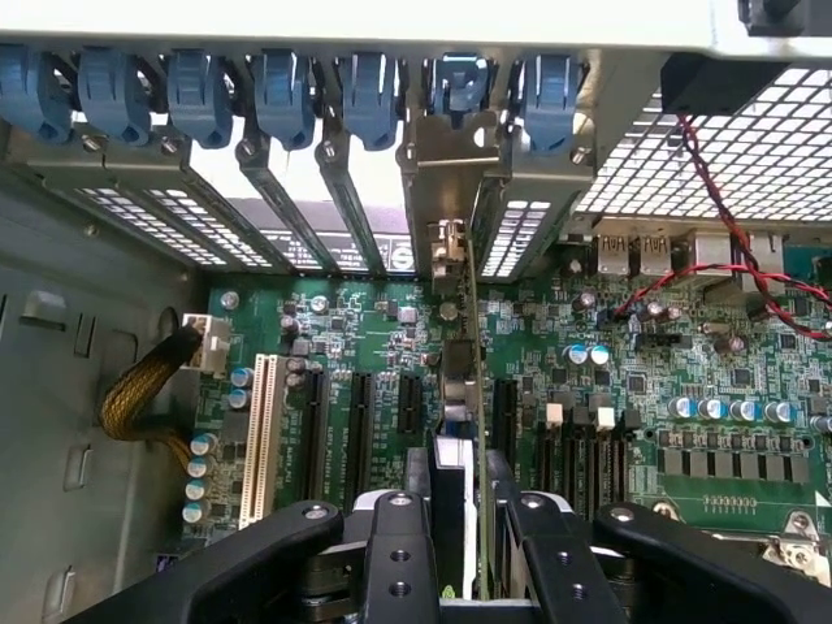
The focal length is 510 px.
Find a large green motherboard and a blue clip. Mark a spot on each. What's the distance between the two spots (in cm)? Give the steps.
Large green motherboard: pixel (732, 475), depth ≈ 20.9 cm
Blue clip: pixel (33, 98), depth ≈ 11.6 cm
Gap in the image plane ≈ 24.7 cm
Depth gap = 20.9 - 11.6 = 9.3 cm
Distance = √(gap in the image plane² + depth gap²) = √(24.7² + 9.3²) = 26.4 cm
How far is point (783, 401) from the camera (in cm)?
21.7
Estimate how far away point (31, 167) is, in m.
0.131
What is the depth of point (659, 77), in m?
0.114
